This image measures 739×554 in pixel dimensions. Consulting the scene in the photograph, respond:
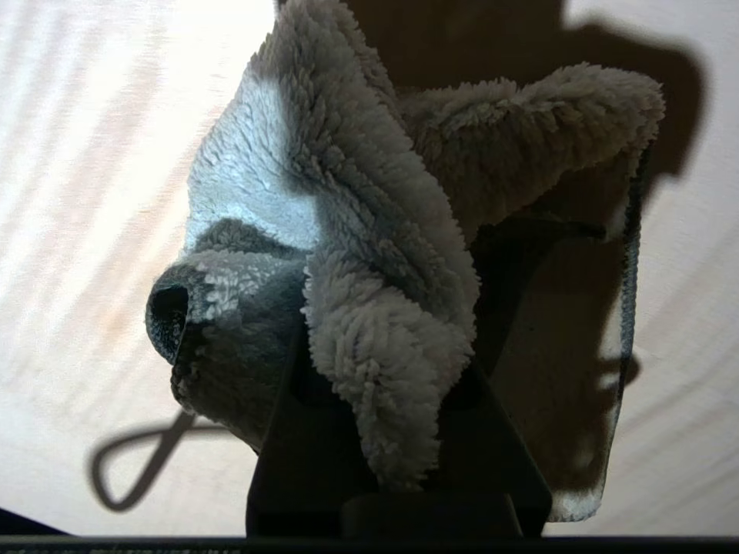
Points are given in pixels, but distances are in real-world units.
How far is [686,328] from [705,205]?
1.64 inches

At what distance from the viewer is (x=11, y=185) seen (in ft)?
0.44

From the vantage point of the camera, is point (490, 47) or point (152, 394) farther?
point (152, 394)

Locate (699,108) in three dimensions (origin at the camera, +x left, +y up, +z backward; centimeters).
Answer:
(-8.4, 4.3, -13.3)

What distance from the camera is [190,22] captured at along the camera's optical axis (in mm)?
116

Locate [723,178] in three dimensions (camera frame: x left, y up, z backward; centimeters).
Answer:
(-9.6, 2.7, -14.2)

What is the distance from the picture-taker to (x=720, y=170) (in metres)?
0.14

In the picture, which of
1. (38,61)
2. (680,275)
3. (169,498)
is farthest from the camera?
(169,498)

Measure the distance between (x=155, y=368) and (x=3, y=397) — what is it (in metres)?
0.06

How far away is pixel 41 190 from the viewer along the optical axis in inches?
5.32

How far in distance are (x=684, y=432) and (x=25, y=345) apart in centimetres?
23.4

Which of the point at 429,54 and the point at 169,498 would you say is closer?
the point at 429,54

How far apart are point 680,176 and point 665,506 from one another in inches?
5.42

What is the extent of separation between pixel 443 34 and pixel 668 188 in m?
0.08

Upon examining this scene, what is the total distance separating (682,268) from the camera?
155 millimetres

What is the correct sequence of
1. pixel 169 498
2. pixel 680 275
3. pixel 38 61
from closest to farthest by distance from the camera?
pixel 38 61, pixel 680 275, pixel 169 498

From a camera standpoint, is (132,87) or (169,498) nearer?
(132,87)

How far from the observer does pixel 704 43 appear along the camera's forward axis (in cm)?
12.7

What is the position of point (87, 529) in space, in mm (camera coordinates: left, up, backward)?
(124, -111, -206)

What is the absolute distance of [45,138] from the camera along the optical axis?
128mm

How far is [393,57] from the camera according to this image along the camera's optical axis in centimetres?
12.5

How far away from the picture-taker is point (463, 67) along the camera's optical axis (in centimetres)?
12.6

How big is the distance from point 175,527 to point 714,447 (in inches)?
8.40
